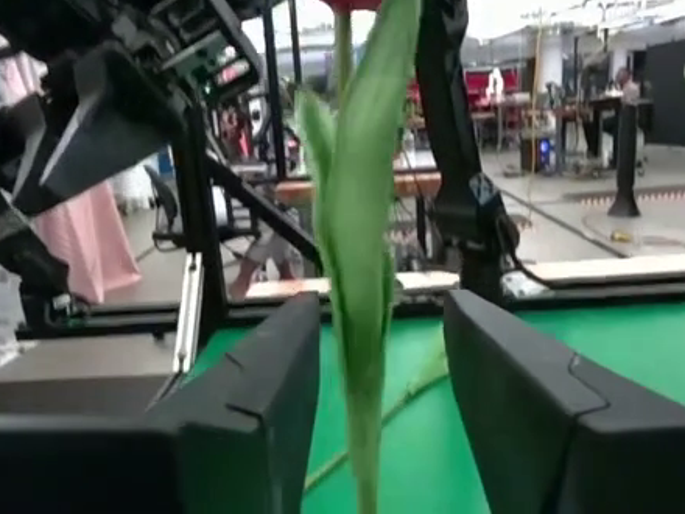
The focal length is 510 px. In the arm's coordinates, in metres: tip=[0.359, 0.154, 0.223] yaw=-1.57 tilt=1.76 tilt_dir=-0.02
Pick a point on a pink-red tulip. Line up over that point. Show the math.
Pink-red tulip: at (360, 265)
Spot straight below the gripper: (378, 315)
Gap right in the image ≈ -0.003 m
Gap up in the image ≈ 0.000 m
Image right, in the arm's axes = (cos(yaw), sin(yaw)) = (cos(-1.57), sin(-1.57)) = (0.001, -1.000)
Image up, in the arm's axes = (-sin(yaw), cos(yaw)) = (1.000, 0.001)
Move = gap right * image right + gap up * image up = -0.003 * (0.001, -1.000) + 0.000 * (1.000, 0.001) = (0.000, 0.003) m
New position = tip + move = (0.359, 0.154) + (0.000, 0.003) = (0.359, 0.157) m
Distance to move = sqrt(0.000^2 + 0.003^2) = 0.003 m
Already lined up (within 0.02 m)? 0.003 < 0.02, so yes
